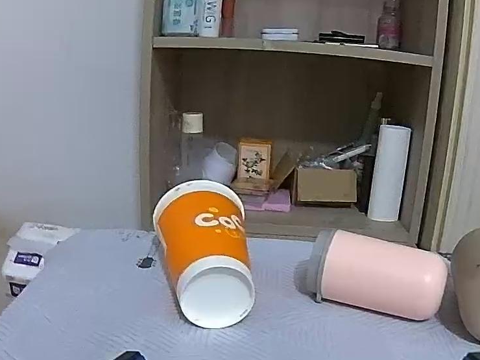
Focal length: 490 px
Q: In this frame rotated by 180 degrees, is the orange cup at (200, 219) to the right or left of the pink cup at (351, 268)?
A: Right
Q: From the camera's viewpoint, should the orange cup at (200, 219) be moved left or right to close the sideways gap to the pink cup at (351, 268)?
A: Right
